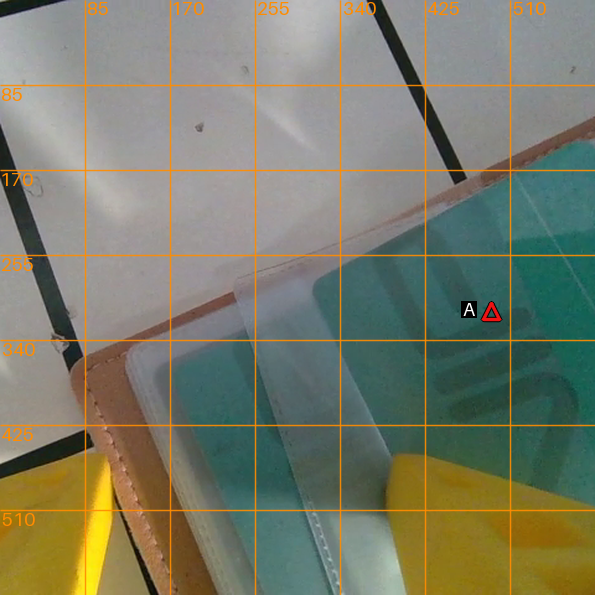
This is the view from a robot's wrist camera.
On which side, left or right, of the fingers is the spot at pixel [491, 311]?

Right

